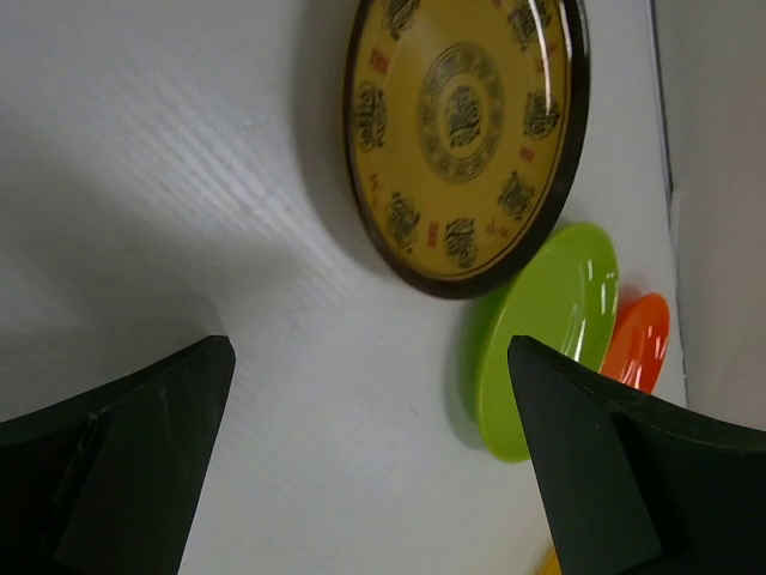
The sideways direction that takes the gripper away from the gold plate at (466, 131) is left.
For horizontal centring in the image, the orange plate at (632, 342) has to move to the left.
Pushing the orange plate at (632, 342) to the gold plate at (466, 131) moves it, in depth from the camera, closer
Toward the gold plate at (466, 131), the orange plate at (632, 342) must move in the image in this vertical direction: up.
